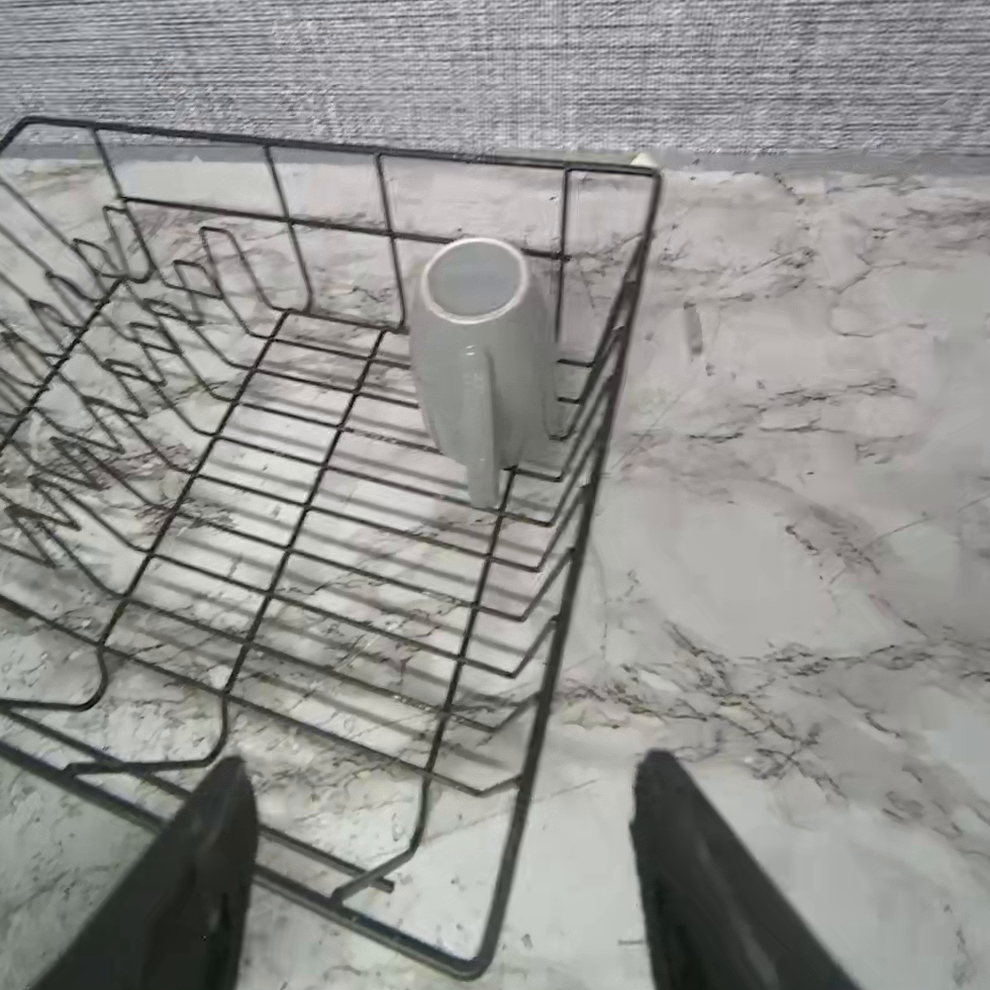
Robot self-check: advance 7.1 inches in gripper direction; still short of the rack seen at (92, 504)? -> yes
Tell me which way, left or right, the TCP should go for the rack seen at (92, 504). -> left
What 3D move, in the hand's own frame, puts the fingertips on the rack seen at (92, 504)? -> left by 8.7 inches; down by 6.5 inches; forward by 12.2 inches
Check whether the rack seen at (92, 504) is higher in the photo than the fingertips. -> yes
